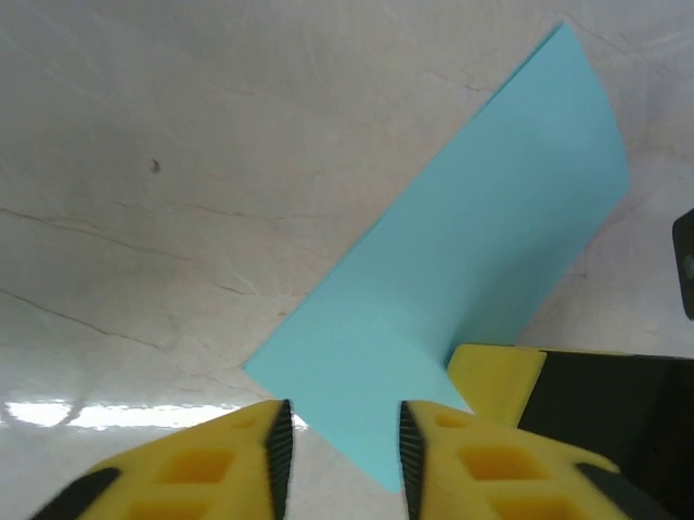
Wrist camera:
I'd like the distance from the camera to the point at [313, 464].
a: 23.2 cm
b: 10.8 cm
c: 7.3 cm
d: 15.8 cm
d: 15.8 cm
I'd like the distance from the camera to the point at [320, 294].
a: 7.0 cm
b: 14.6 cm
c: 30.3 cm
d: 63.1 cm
b: 14.6 cm
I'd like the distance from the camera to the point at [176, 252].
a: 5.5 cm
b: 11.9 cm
b: 11.9 cm
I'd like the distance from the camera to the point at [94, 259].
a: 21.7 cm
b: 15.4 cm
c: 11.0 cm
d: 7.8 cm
c: 11.0 cm
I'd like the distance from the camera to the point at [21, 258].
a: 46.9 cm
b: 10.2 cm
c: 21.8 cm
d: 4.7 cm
b: 10.2 cm
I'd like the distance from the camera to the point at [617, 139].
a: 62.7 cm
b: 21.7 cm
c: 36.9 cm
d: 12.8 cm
b: 21.7 cm
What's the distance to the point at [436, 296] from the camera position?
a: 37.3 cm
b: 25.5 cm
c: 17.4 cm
c: 17.4 cm
